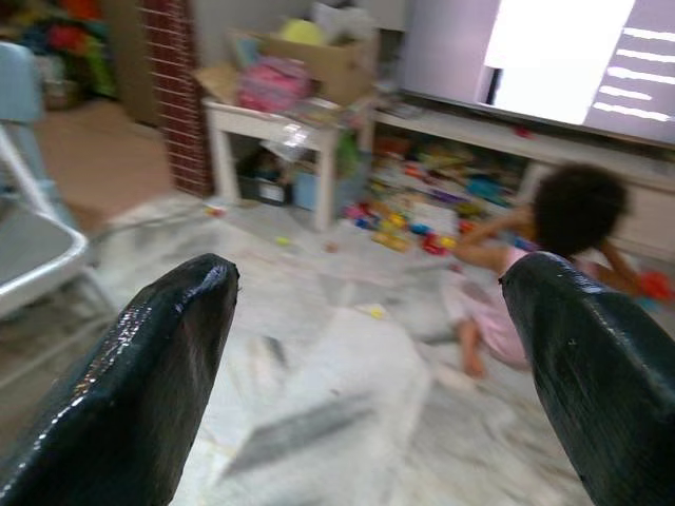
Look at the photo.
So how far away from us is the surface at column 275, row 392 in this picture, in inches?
About 39.9in from the camera.

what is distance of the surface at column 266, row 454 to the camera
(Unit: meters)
It's roughly 0.898m from the lens.

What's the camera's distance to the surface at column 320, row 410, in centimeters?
Maybe 98.2cm.

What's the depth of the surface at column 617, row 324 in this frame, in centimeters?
Somewhere near 6.7cm.

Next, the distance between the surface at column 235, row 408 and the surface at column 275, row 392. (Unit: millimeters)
About 97mm.

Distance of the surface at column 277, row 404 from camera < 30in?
No.

